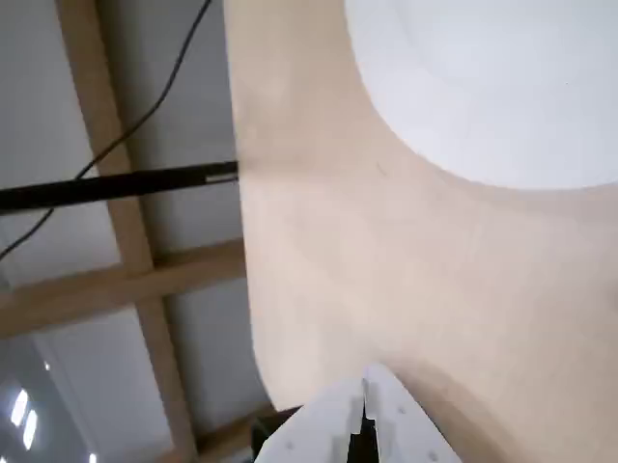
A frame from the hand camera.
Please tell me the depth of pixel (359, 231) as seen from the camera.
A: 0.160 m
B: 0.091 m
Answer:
A
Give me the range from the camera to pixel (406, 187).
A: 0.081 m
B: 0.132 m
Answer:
B
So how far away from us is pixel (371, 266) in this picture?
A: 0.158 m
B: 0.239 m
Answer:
A
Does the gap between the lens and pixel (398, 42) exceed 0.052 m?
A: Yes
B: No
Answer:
A
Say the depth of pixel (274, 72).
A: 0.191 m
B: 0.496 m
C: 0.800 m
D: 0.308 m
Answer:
A
